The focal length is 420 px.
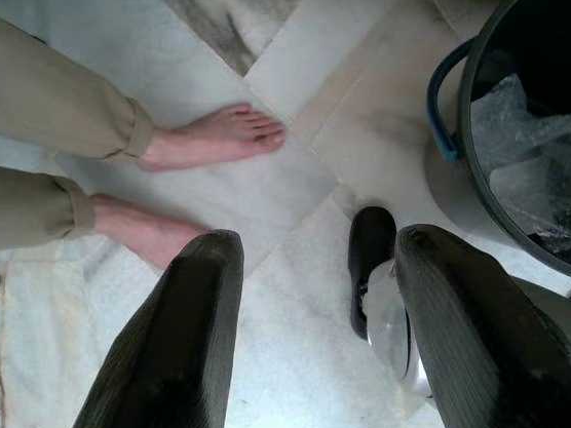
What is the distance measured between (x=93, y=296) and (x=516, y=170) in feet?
2.304

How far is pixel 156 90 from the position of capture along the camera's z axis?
70.9 cm

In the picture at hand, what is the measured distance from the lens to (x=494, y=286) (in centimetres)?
6.9

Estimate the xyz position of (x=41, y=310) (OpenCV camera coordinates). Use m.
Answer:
(-0.430, 0.170, 0.736)

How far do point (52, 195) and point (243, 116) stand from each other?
0.989 feet

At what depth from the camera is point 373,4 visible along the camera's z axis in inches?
26.26

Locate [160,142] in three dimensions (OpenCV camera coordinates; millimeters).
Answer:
(-185, -107, 616)

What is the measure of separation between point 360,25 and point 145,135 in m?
0.384

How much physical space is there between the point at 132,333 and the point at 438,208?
644 mm

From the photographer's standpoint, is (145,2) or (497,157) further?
(145,2)

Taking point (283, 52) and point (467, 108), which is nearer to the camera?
point (467, 108)

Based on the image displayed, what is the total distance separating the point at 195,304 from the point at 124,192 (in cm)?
70.0

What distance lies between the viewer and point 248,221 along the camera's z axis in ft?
2.252

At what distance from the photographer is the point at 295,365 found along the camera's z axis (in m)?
0.668

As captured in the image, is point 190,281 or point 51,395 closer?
point 190,281

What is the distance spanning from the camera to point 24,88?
406 mm

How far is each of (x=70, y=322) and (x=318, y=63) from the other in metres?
0.614

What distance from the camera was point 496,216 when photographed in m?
0.363

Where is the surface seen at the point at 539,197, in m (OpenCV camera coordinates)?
(0.358, -0.024, 0.582)

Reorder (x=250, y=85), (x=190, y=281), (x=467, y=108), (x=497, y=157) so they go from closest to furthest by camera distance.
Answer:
(x=190, y=281) → (x=467, y=108) → (x=497, y=157) → (x=250, y=85)

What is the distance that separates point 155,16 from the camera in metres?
0.707

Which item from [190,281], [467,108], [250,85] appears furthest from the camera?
[250,85]

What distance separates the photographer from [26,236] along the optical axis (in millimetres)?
517
